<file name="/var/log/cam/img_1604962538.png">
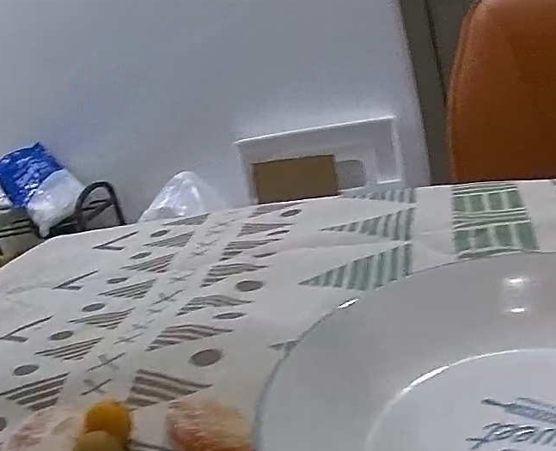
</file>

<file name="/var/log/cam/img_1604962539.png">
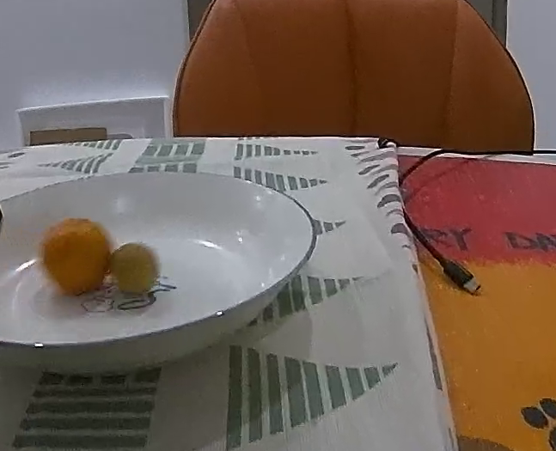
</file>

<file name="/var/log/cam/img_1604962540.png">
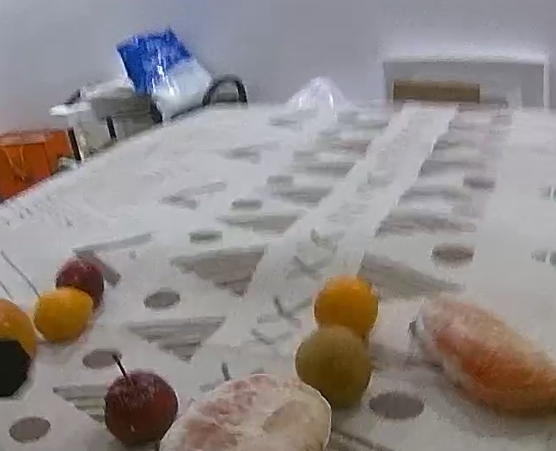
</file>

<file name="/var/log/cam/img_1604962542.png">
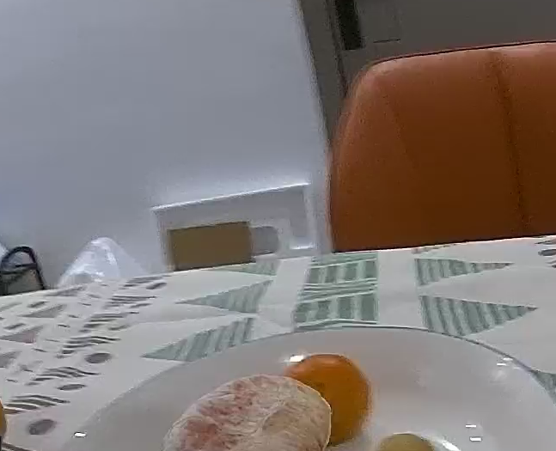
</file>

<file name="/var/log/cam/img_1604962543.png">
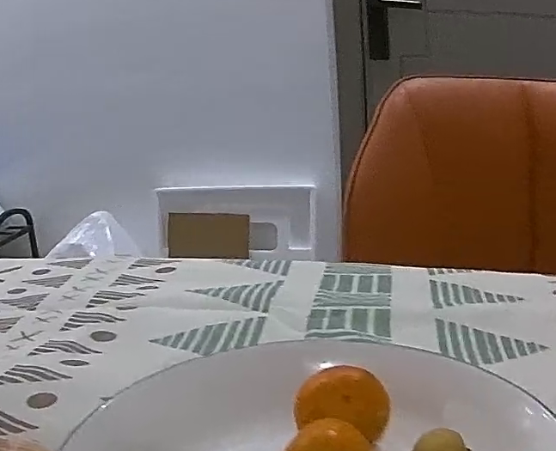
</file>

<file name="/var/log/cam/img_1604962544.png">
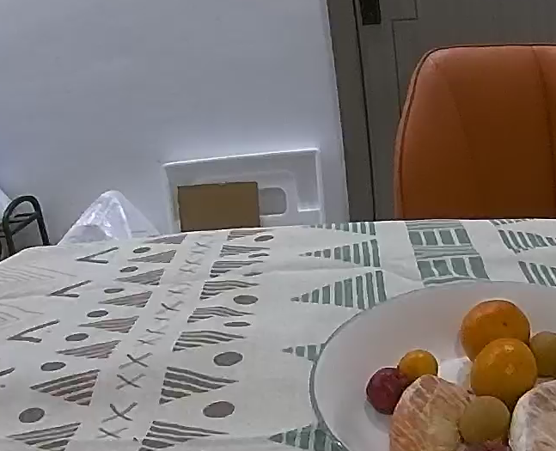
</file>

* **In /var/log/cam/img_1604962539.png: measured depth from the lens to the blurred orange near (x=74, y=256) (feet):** 1
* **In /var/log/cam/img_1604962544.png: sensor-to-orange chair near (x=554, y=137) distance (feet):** 3
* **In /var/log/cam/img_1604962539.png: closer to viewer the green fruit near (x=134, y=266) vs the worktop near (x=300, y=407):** worktop
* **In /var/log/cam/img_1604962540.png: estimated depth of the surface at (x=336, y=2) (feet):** 6
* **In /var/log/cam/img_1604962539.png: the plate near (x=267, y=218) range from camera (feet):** 1
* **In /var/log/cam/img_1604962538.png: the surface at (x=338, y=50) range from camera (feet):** 6
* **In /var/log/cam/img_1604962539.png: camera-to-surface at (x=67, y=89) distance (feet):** 6
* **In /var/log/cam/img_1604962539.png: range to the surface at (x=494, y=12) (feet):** 6
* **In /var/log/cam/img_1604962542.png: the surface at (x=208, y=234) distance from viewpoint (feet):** 6
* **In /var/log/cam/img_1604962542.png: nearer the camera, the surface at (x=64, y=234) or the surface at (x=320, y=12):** surface at (x=320, y=12)
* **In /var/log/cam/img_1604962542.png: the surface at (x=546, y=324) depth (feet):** 1
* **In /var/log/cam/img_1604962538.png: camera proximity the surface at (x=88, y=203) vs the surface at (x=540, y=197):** surface at (x=540, y=197)
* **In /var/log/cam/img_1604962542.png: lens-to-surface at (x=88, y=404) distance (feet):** 1
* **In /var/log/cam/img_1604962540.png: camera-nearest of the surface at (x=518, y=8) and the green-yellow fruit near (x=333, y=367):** green-yellow fruit near (x=333, y=367)
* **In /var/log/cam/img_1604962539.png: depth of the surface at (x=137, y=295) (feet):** 1
